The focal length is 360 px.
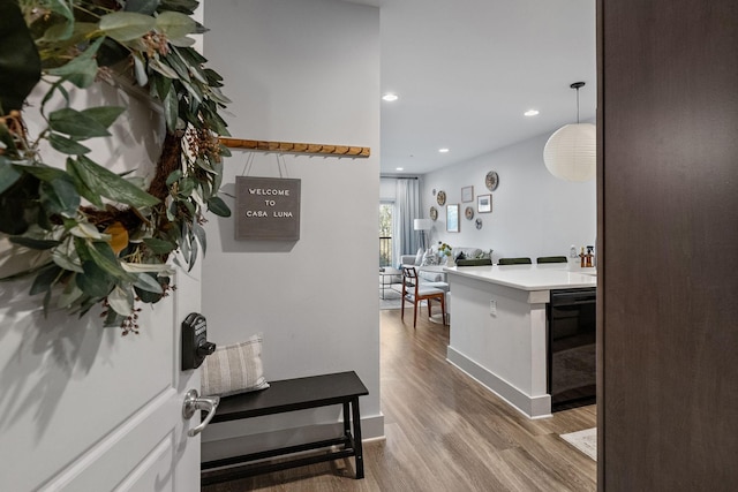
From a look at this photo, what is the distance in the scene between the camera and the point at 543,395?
8.46 ft

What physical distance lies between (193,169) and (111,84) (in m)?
0.25

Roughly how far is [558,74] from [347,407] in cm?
342

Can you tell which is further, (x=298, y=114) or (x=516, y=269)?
(x=516, y=269)

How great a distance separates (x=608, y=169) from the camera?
3.48ft

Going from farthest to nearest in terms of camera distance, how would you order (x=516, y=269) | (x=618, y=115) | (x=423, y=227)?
(x=423, y=227) > (x=516, y=269) > (x=618, y=115)

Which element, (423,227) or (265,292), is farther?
(423,227)

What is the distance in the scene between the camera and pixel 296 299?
217cm

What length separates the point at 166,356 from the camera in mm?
888

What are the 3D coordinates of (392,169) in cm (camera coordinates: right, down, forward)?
(58, -185, 883)

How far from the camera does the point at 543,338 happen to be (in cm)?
259

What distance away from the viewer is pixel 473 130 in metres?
5.38

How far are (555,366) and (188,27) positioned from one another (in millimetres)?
2893

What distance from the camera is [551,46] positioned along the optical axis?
288 centimetres

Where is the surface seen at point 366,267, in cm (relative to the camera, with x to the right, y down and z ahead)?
(-2, 14, 228)

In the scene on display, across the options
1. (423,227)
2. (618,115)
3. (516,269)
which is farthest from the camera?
(423,227)

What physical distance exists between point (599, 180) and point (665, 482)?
817 mm

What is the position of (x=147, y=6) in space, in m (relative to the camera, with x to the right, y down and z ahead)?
(-0.35, -0.38, 0.57)

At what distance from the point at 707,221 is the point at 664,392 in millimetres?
429

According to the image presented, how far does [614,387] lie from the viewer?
1.04m

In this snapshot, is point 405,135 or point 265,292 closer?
point 265,292

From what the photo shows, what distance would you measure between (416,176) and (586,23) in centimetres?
710

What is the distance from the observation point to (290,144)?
211 cm
